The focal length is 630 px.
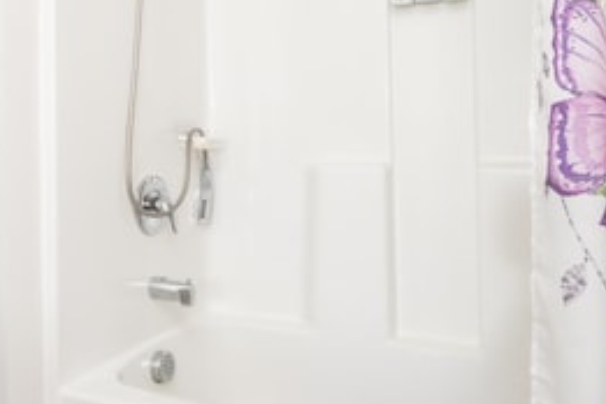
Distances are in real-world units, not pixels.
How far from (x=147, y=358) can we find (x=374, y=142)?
88 centimetres

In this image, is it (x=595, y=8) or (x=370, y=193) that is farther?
(x=370, y=193)

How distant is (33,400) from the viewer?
144 cm

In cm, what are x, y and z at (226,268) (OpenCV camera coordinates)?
(-26, 21, 207)

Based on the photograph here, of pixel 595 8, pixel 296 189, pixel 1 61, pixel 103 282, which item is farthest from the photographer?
pixel 296 189

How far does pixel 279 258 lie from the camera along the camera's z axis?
2.01 meters

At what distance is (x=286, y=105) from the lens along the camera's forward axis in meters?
1.95

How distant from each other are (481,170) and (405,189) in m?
0.21

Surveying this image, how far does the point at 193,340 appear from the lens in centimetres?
194

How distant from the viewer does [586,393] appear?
1054mm

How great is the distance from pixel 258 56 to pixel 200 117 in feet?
0.91

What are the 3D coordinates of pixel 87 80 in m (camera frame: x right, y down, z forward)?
(-0.57, -0.32, 1.54)

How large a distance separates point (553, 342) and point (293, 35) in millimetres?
1181

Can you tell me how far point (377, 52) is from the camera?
1.82 meters

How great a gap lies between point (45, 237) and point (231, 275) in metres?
0.74

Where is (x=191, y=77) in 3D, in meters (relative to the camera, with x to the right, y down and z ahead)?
(-0.37, -0.41, 1.96)

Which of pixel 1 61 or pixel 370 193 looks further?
pixel 370 193

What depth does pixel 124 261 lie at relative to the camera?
5.63 ft

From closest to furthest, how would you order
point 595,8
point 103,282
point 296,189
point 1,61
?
point 595,8 → point 1,61 → point 103,282 → point 296,189

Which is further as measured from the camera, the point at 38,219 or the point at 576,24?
the point at 38,219

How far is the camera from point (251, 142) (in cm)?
201

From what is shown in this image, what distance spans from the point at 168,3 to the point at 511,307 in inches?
50.4

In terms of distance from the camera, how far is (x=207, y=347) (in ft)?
6.49
